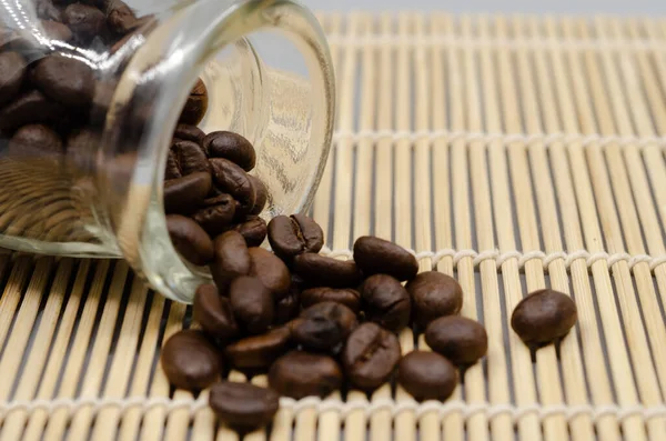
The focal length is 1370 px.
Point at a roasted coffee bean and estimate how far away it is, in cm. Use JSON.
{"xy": [304, 374], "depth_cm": 20.9}
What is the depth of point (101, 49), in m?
0.218
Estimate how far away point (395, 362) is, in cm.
21.2
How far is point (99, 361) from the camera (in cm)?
22.1
